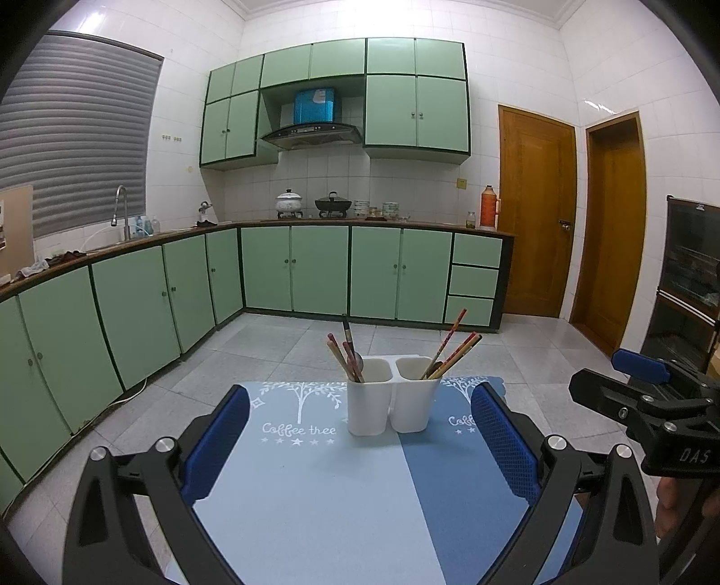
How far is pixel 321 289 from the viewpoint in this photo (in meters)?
2.13

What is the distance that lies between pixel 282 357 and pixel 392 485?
1425 mm

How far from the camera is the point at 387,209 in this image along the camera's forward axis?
6.375 feet

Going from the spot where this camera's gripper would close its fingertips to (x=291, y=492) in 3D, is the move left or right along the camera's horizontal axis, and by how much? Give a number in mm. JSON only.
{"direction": "left", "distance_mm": 97}

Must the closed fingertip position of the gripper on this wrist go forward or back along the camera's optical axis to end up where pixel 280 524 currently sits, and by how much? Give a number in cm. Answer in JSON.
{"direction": "forward", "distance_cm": 13.7}

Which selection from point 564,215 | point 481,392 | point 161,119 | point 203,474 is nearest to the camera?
point 203,474

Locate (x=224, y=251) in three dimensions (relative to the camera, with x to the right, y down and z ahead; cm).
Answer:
(-104.5, -41.9, 192.2)

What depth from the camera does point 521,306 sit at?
245.4 centimetres

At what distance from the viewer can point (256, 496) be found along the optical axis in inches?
12.01

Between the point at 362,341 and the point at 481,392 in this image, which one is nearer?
the point at 481,392

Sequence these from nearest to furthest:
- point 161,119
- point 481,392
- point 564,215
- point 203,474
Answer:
point 203,474, point 481,392, point 161,119, point 564,215

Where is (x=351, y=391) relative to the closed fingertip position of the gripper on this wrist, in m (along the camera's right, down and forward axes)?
(-0.013, 0.096, 0.277)

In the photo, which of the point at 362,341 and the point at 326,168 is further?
the point at 326,168

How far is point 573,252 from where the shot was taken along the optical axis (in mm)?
2153

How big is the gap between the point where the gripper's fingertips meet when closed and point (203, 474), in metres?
0.08

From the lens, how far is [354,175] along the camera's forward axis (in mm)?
2297

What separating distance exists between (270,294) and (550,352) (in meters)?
2.29

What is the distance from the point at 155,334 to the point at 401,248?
170.1cm

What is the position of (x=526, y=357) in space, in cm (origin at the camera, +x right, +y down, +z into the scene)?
(118.1, 36.0, 167.7)

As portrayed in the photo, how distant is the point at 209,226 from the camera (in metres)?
1.80

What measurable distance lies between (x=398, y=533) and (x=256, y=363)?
57.98 inches

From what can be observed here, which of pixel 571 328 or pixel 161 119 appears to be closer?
pixel 161 119

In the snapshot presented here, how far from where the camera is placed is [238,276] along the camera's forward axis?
2.17m

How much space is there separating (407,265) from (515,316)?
1337 mm

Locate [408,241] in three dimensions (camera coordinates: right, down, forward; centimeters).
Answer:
(34.6, -45.7, 189.5)

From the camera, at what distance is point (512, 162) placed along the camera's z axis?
2.00 meters

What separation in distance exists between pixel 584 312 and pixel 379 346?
2259 mm
